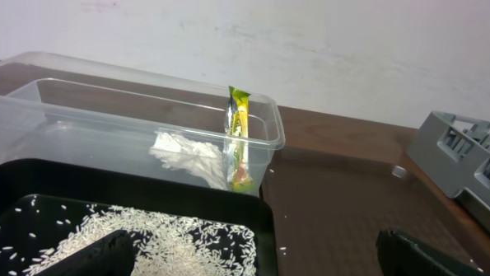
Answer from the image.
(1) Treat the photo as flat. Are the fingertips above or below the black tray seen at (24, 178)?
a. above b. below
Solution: b
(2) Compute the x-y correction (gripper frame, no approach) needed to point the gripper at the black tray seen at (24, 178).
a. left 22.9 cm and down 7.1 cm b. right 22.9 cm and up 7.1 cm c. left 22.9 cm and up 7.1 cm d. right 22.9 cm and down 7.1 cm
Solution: a
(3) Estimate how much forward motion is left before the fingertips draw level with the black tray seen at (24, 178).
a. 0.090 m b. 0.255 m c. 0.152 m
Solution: c
